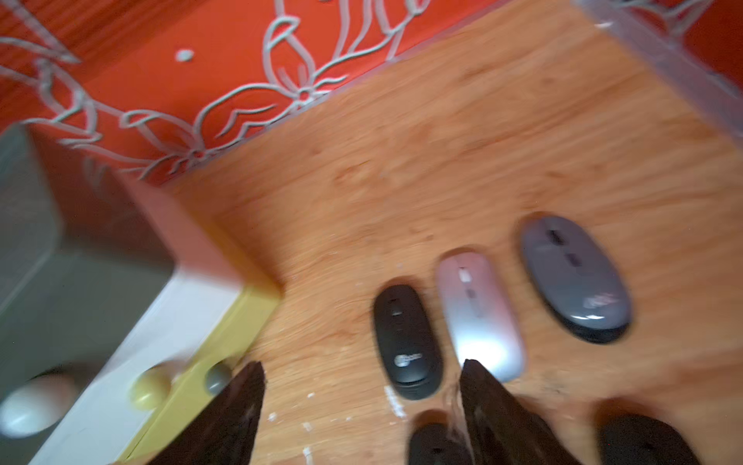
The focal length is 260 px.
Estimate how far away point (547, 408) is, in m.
0.219
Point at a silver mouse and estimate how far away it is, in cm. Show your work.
Location: (481, 320)
Opposite edges: (448, 328), (510, 308)
Size in the image = sqrt((510 - 448)^2 + (328 - 308)^2) = 65 px
True size: about 5.8 cm
Distance = focal length * true size / size in the image = 260 * 5.8 / 65 = 23.2 cm
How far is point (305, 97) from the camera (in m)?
0.475
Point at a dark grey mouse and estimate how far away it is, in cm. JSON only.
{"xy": [576, 279], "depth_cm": 21.9}
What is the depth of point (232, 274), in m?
0.273
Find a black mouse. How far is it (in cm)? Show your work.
Location: (406, 340)
Opposite edges: (379, 353), (432, 331)
Size in the image = sqrt((432 - 379)^2 + (353 - 331)^2) = 57 px
True size: about 5.6 cm
Distance = focal length * true size / size in the image = 260 * 5.6 / 57 = 25.5 cm
